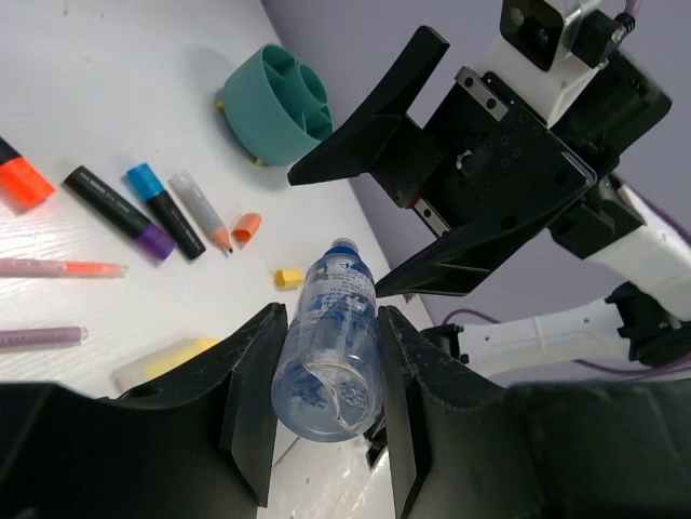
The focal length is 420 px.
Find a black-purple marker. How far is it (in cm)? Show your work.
Pixel: (92, 189)
Edges: (112, 223), (129, 203)
Size in the image = √((129 - 112)² + (223 - 203)²) = 26 px
Actual size ≈ 2.3 cm
Distance from the camera = focal length · actual size / size in the image = 420 · 2.3 / 26 = 37.2 cm
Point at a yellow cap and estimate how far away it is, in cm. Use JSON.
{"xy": [288, 278], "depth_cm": 53.8}
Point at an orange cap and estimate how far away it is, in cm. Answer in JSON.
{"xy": [251, 222], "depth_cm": 51.2}
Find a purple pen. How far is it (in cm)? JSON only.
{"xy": [39, 335], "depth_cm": 28.9}
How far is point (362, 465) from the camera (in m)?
0.545
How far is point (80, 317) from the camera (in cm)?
32.3
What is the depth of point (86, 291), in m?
0.334
